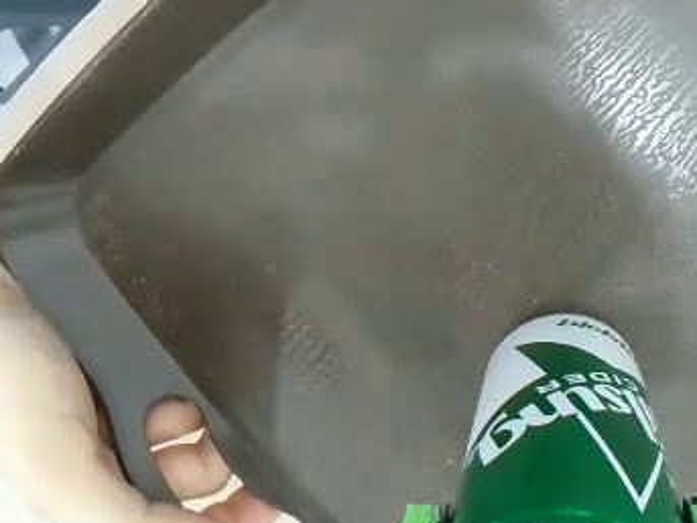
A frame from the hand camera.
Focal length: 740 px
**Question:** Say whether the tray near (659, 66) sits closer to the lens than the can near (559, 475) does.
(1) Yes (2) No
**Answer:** (2)

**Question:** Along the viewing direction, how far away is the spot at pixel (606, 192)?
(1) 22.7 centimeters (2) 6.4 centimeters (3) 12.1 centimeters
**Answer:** (1)

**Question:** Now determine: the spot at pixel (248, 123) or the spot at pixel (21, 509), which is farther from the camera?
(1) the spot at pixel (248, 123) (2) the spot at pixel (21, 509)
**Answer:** (2)

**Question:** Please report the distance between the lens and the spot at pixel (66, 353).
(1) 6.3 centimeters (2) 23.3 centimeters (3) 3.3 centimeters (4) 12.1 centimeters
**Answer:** (2)

